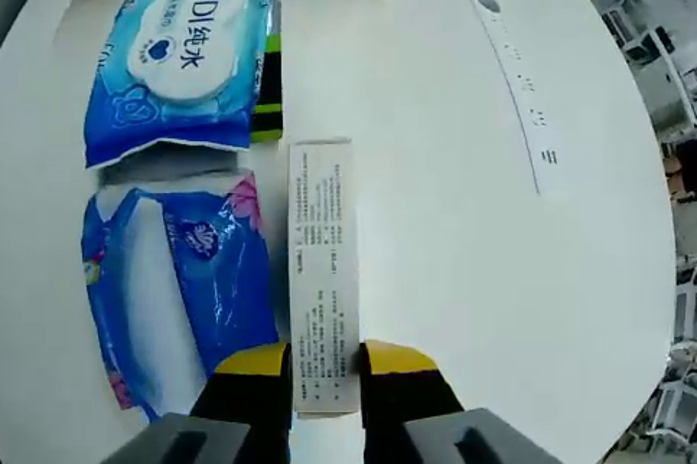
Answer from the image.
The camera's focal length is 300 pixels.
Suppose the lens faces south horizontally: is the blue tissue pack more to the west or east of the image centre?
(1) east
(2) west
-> (1)
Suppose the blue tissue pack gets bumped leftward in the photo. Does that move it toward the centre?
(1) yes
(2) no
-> (2)
